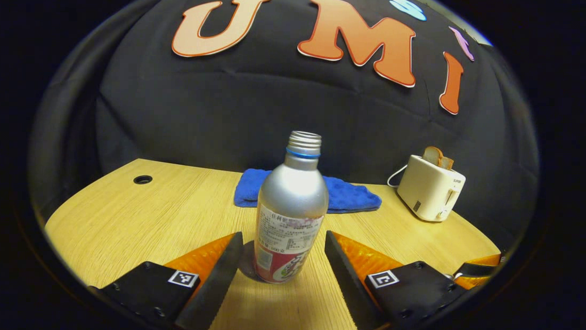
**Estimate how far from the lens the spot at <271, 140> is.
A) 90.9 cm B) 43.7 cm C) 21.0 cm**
B) 43.7 cm

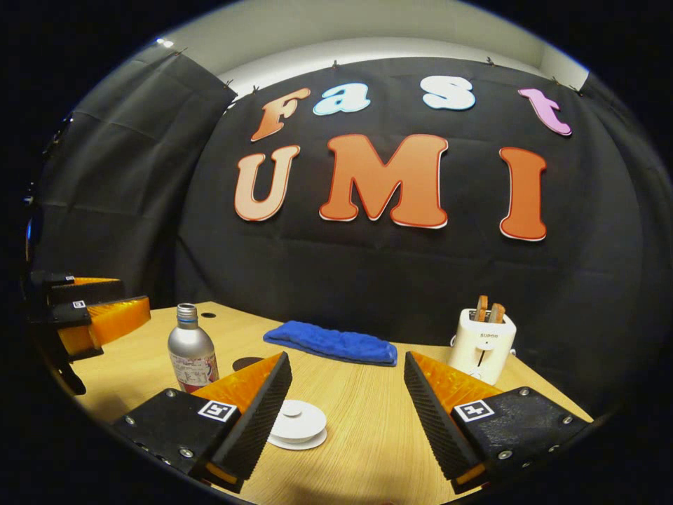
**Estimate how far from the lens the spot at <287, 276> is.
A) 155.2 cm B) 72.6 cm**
B) 72.6 cm

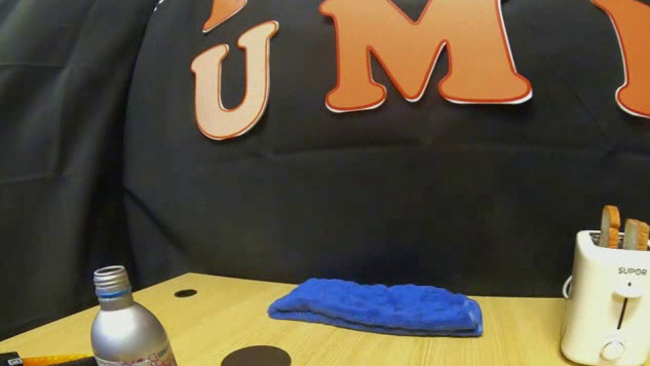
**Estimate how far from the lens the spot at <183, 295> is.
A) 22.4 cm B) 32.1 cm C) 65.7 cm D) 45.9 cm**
C) 65.7 cm

